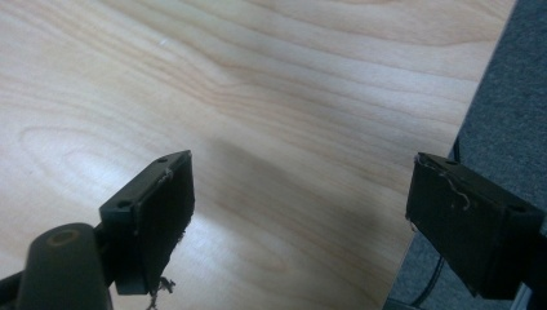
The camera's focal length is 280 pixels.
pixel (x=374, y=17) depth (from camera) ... 119 millimetres
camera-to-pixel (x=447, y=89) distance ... 119 millimetres
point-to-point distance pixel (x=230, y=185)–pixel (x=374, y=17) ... 95 millimetres
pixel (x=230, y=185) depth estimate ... 117 millimetres
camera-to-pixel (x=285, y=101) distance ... 118 millimetres
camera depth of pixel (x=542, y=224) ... 60 millimetres
